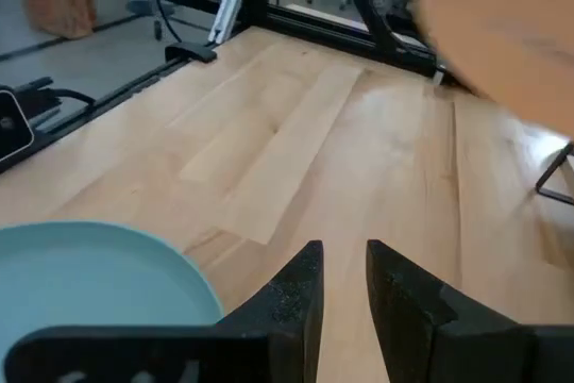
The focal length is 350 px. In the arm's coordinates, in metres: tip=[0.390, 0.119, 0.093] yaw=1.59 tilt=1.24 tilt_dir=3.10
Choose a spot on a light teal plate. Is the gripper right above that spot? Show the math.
Light teal plate: at (70, 272)
Spot straight below the gripper: below the image
Offset right in the image: about -0.134 m
Offset up in the image: about 0.050 m
Image right, in the arm's axes = (cos(yaw), sin(yaw)) = (cos(1.59), sin(1.59)) = (-0.019, 1.000)
Image up, in the arm's axes = (-sin(yaw), cos(yaw)) = (-1.000, -0.019)
Move = offset right * image right + offset up * image up = -0.134 * (-0.019, 1.000) + 0.050 * (-1.000, -0.019) = (-0.047, -0.135) m
New position = tip + move = (0.390, 0.119) + (-0.047, -0.135) = (0.343, -0.016) m
Distance to move = sqrt((-0.047)^2 + (-0.135)^2) = 0.143 m
Lined up (within 0.02 m)? 0.143 >= 0.02, so no
